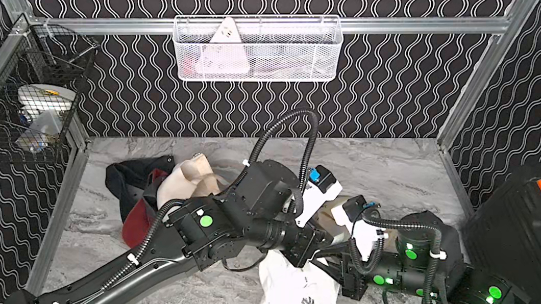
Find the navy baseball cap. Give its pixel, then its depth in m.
(131, 177), 0.996 m
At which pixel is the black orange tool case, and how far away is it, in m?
(525, 218), 0.782 m
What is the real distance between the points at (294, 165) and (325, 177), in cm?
61.7
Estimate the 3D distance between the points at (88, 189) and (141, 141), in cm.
23.0
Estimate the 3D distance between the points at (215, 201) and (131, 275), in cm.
14.9
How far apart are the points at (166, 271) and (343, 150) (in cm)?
88.7
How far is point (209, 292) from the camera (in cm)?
91.5
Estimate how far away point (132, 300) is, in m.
0.442
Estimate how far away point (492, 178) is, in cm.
102.9
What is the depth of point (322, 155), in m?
1.201
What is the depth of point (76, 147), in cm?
126.2
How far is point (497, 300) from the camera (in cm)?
46.8
